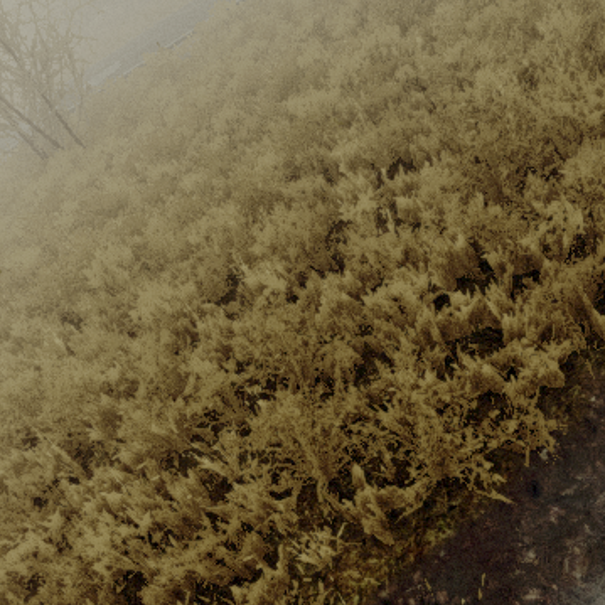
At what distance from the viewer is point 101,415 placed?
482 centimetres

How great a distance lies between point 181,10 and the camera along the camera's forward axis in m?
21.8

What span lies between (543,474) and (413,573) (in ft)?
3.00

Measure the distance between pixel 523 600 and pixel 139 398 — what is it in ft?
10.4

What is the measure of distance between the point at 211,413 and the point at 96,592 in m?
1.44

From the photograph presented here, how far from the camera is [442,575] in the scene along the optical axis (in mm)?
2972

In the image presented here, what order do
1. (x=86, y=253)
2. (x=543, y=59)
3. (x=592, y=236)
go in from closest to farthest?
1. (x=592, y=236)
2. (x=543, y=59)
3. (x=86, y=253)

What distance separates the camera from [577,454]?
317 cm

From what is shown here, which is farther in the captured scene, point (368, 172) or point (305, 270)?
point (368, 172)

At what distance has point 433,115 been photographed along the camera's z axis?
538 centimetres

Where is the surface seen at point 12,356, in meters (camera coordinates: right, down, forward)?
(-3.40, 0.63, 6.00)

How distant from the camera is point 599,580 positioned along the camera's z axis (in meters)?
2.73

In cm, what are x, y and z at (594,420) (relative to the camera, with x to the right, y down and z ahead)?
(165, 68, 326)

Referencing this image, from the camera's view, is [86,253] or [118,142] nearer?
[86,253]

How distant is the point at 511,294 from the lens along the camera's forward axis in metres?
4.19

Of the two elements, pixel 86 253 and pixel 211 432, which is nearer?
pixel 211 432

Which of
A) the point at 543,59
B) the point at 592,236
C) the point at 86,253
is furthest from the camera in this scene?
the point at 86,253

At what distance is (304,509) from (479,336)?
1.75 m

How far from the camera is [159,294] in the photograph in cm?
540

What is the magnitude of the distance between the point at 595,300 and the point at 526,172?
1.96m

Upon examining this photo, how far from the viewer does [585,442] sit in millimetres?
3196

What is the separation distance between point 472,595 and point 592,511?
0.76 m

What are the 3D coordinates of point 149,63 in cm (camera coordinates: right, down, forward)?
(-445, -685, 1515)
